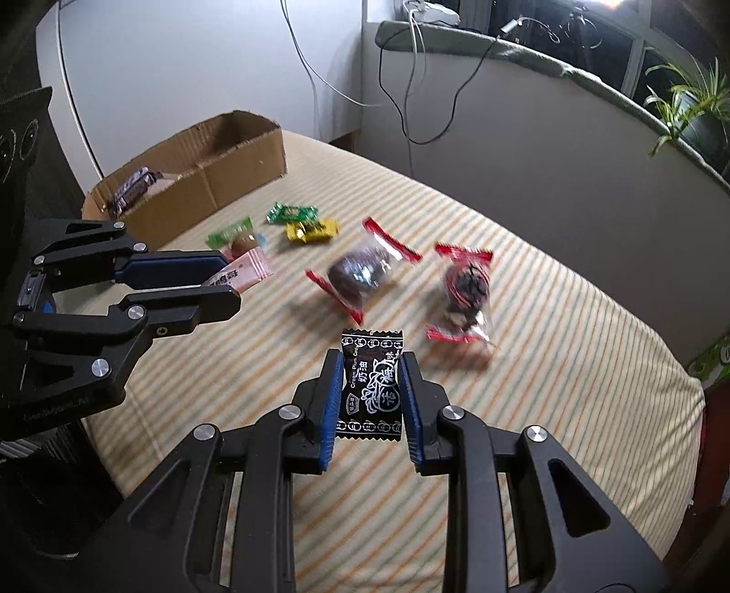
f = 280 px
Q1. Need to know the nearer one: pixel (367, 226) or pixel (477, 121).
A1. Pixel (367, 226) is the nearer one.

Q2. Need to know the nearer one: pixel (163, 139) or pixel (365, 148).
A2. Pixel (163, 139) is the nearer one.

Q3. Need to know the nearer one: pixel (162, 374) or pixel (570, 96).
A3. Pixel (162, 374) is the nearer one.

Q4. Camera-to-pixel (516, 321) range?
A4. It's 7.9 inches away.

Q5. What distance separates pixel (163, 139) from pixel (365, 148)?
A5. Roughly 21.3 inches.

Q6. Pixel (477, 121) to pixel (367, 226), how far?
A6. Just about 18.0 inches.

